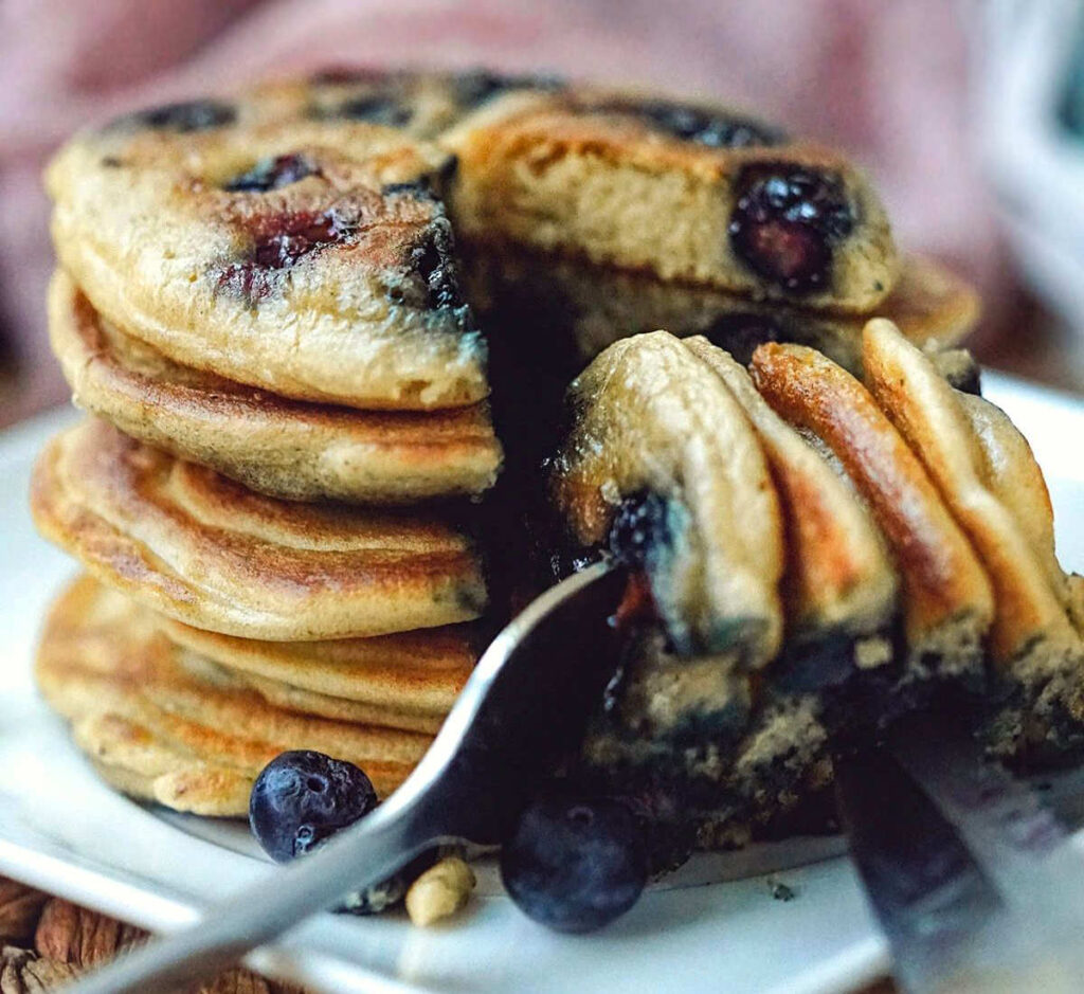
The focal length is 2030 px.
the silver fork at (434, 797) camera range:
8.5 in.
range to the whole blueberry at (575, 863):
8.5 in.
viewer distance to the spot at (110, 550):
9.8 in.
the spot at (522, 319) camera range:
11.4 in.
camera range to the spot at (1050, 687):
8.8 in.
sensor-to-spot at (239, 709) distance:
10.0 in.
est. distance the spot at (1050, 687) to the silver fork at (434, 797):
2.7 in.
